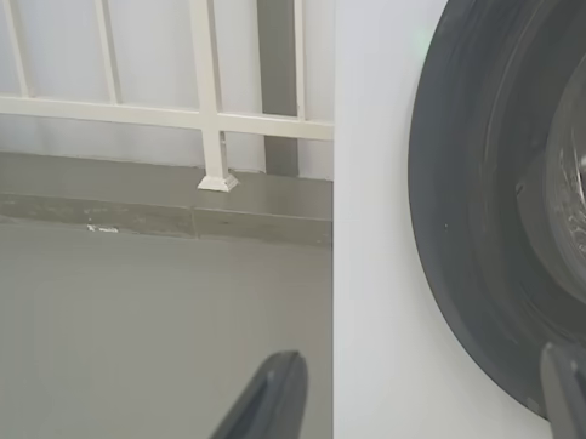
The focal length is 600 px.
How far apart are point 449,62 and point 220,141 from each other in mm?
900

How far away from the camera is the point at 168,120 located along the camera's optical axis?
1237 millimetres

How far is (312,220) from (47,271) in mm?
480

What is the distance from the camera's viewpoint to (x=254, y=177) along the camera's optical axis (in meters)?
1.273

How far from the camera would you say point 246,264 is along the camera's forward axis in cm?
120.1

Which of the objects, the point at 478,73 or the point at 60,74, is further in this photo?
the point at 60,74

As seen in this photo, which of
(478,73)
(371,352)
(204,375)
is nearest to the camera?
(478,73)

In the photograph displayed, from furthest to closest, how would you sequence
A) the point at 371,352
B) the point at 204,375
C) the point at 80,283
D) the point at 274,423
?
the point at 80,283, the point at 204,375, the point at 371,352, the point at 274,423

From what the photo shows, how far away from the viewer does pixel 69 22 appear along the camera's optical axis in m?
1.200

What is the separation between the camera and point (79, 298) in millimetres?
1110

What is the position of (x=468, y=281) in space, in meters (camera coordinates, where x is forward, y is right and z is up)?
(0.418, 0.125, -0.045)

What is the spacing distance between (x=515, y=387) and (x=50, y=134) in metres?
1.186

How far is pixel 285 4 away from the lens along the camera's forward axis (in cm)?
107.4

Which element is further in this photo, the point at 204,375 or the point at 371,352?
the point at 204,375

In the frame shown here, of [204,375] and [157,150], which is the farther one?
[157,150]

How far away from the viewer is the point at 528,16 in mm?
349

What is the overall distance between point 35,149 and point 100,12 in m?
0.374

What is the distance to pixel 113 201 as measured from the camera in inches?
50.41

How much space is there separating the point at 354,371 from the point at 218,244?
2.668 feet

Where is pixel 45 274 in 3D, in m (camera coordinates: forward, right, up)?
(1.194, -0.432, -0.101)

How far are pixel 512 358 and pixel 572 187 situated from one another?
0.139 metres

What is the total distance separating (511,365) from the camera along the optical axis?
17.18 inches

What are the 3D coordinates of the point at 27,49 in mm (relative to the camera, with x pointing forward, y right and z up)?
(1236, -472, 308)
